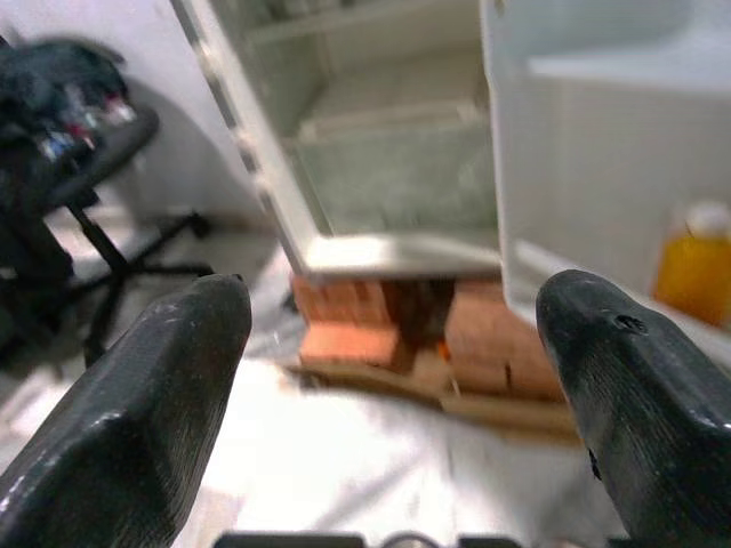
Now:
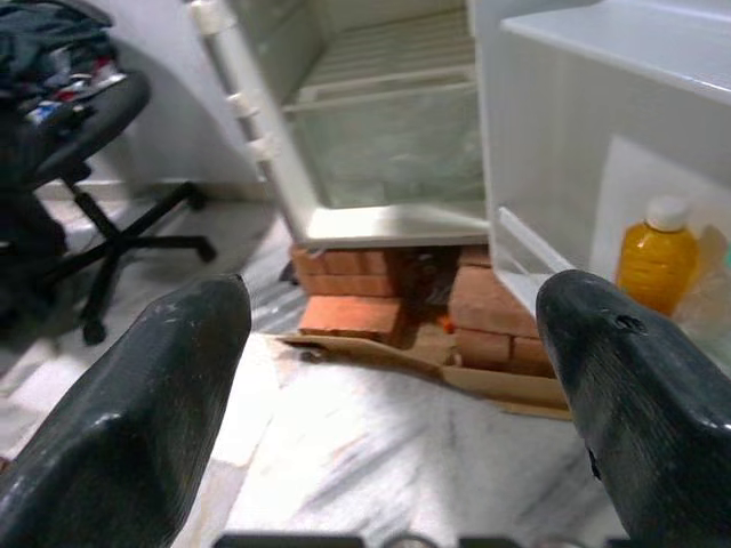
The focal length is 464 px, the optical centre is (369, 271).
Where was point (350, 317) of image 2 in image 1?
[349, 345]
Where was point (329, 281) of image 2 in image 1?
[328, 309]
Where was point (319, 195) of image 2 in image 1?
[318, 225]
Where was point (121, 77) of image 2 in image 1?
[131, 112]
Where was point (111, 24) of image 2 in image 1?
[122, 62]
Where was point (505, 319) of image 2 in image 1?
[501, 346]
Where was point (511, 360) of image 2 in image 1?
[508, 388]
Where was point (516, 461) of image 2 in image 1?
[515, 491]
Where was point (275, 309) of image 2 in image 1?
[276, 336]
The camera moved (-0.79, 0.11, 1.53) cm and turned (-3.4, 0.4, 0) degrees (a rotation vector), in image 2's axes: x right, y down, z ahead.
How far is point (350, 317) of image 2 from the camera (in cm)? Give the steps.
In image 1: (349, 345)
Lens distortion: small
Without the rotation = (349, 345) rotated by (3.4, -0.4, 0) degrees = (346, 317)
Shift in x = 346 - 350 = -4 px, too small to triangulate
Depth ~ 95.9 cm
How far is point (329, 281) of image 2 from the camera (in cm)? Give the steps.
In image 1: (328, 309)
Lens distortion: small
Without the rotation = (328, 309) rotated by (3.4, -0.4, 0) degrees = (325, 281)
Shift in x = 325 - 329 = -4 px, too small to triangulate
Depth ~ 98.8 cm
